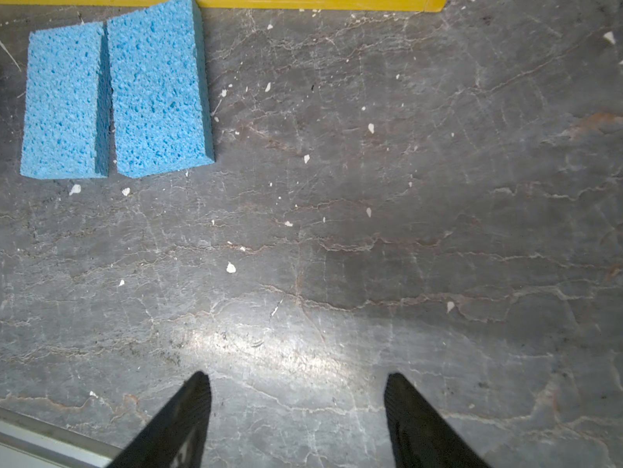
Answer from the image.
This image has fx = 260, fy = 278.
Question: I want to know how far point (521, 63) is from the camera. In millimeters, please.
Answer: Around 182 millimetres.

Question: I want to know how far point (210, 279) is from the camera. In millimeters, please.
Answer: Around 202 millimetres.

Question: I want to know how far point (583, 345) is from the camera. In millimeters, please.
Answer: Around 171 millimetres.

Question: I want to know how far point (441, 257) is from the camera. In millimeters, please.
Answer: Around 183 millimetres.

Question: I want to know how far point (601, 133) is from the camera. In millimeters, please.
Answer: Around 174 millimetres.

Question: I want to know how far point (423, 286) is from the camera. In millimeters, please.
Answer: Around 183 millimetres.

